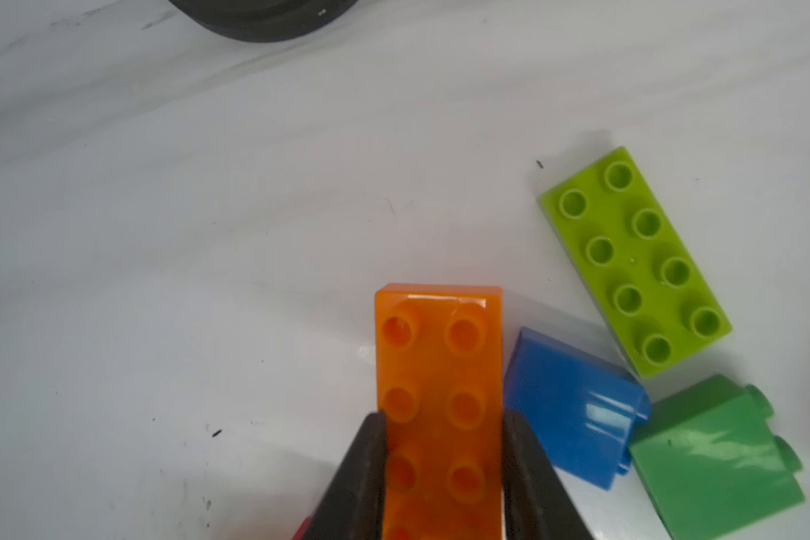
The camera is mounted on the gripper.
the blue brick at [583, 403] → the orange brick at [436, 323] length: 61 mm
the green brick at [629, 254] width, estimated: 31 mm
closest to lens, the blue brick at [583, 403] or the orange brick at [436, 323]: The orange brick
